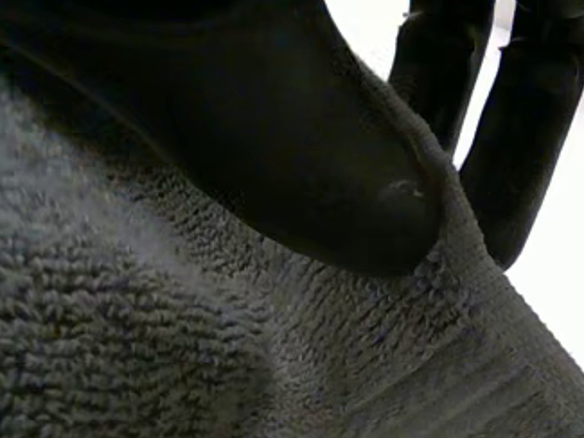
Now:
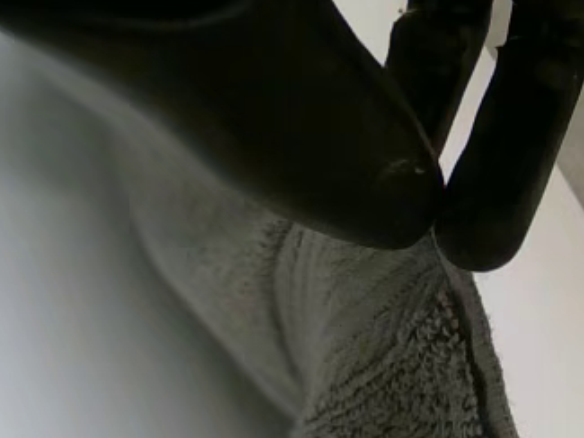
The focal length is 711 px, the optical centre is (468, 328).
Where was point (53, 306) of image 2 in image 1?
out of view
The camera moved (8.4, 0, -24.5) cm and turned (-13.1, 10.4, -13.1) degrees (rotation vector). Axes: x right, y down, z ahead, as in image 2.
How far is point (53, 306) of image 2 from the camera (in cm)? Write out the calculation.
Same point in image 1: out of view, so can't triangulate
Estimated depth ≈ 31.7 cm
